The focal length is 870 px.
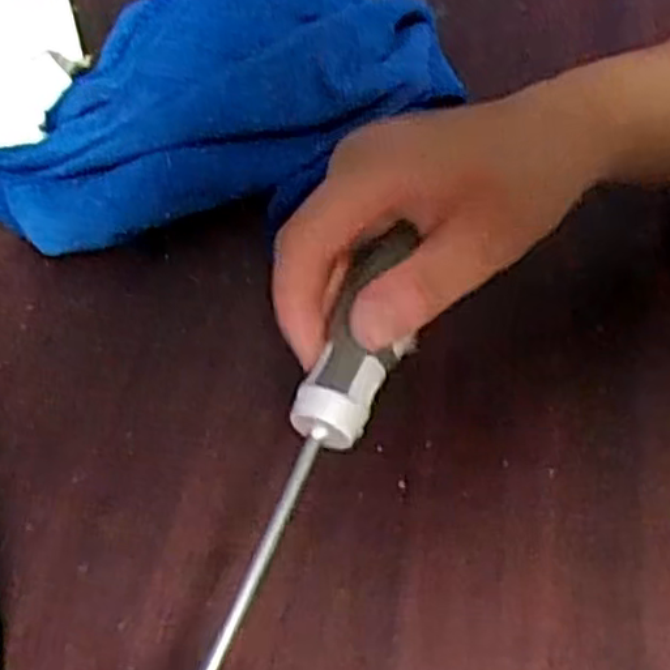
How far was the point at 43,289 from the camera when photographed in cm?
41.2

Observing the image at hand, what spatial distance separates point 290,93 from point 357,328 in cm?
19.2

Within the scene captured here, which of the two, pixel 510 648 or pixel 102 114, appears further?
pixel 102 114

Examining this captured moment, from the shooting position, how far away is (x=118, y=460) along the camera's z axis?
350mm

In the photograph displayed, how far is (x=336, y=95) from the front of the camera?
41.0 centimetres

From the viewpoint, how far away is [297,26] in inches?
16.85

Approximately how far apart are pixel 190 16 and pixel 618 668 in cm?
33.9

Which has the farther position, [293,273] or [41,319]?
[41,319]

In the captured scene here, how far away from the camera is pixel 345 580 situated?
0.31 metres

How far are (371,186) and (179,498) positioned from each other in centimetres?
14.5

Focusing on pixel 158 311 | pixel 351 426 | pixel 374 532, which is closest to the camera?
pixel 351 426

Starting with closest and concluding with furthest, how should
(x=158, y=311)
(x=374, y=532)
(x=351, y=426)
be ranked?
(x=351, y=426) → (x=374, y=532) → (x=158, y=311)

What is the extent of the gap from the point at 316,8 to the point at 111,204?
14.0 cm

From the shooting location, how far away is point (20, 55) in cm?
49.5

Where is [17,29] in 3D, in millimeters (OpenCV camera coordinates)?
(-183, -176, 513)

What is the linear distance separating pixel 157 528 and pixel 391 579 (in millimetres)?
90

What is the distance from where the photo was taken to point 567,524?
30.8 centimetres

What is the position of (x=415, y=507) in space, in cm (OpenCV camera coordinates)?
(3.0, 6.3, 32.0)

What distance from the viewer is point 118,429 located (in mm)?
360

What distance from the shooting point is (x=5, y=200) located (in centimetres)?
41.4

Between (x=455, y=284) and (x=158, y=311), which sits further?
(x=158, y=311)

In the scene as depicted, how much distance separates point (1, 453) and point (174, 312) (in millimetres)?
92

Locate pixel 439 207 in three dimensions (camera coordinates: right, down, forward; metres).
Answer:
(0.033, -0.040, 0.271)
